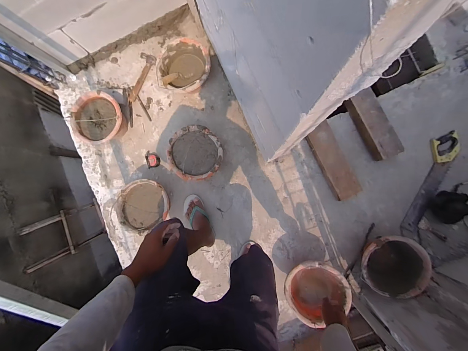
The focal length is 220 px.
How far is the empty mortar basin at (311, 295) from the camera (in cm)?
96.7
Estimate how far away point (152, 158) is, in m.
1.173
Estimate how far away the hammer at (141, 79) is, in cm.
121.1
